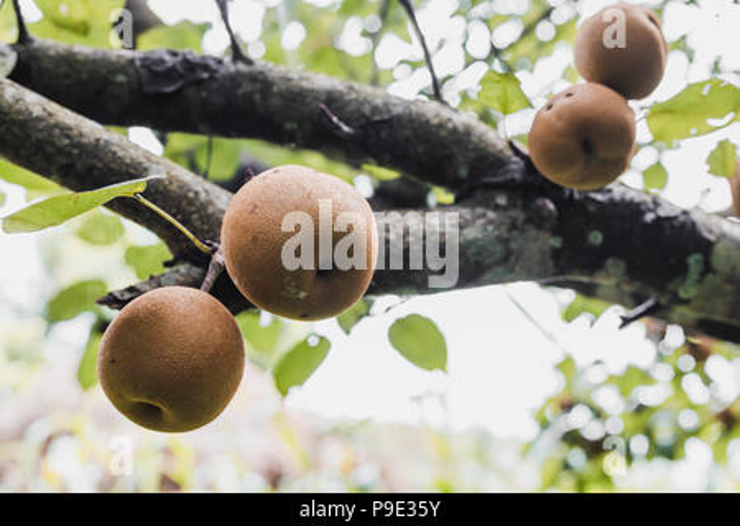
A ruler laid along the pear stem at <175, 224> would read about 5 cm.
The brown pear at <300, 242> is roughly 8 cm across.
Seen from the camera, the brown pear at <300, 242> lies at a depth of 44 cm.
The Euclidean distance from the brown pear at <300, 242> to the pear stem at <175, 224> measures 10 cm.
